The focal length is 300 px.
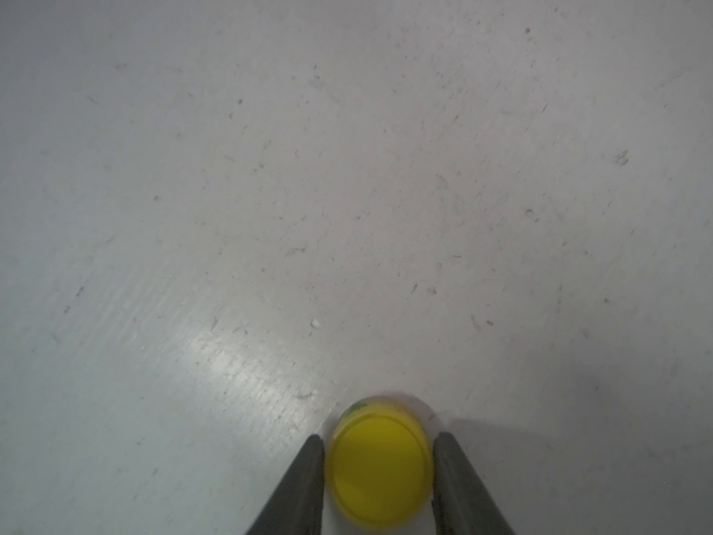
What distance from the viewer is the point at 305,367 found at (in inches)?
3.93

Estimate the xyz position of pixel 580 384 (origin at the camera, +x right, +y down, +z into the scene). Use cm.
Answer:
(7.6, 3.7, 9.8)

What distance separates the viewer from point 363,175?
0.364ft

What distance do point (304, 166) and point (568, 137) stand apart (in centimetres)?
9.9

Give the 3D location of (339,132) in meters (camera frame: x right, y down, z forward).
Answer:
(-0.006, -0.047, 0.114)

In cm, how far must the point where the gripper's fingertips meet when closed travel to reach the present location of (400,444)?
1.2

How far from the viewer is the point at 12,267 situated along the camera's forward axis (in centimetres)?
10.8

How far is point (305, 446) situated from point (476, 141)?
113 millimetres

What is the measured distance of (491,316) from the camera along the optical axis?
10.3cm

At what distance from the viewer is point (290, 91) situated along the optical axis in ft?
0.382

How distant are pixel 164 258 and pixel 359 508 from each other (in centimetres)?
9.8

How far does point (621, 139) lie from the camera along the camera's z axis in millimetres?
112

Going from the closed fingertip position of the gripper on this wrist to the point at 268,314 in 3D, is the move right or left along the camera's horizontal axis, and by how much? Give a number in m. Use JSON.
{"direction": "left", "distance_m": 0.037}

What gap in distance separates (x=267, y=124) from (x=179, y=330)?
0.076m

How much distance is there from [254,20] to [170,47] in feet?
0.112

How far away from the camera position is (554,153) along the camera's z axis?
11.2cm

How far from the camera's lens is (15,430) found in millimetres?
99

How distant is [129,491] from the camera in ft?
0.311

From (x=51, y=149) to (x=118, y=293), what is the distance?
58 millimetres

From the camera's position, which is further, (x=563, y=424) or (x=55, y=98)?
(x=55, y=98)

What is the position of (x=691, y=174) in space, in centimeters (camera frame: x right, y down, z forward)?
(12.4, -3.2, 10.9)

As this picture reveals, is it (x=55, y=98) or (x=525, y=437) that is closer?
(x=525, y=437)

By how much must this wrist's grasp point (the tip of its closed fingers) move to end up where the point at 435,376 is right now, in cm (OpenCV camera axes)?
(2.0, -2.0, 0.7)
